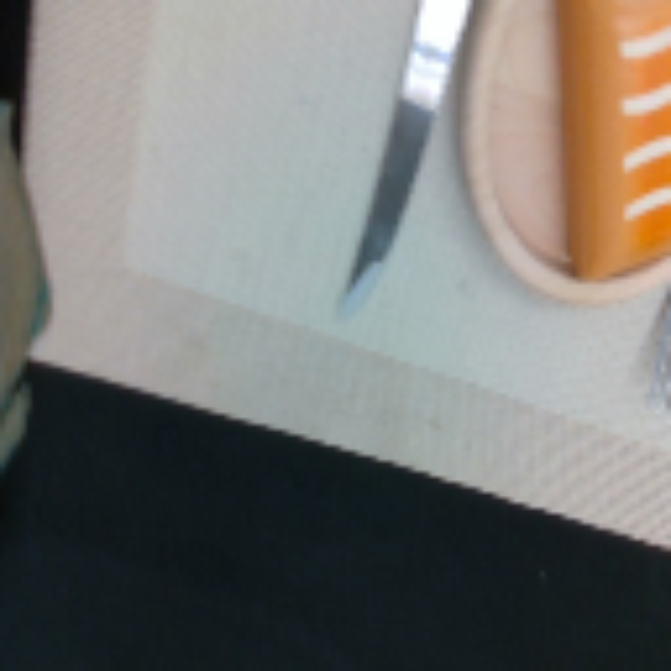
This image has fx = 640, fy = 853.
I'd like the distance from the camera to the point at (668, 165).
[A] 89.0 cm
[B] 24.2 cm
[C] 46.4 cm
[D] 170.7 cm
B
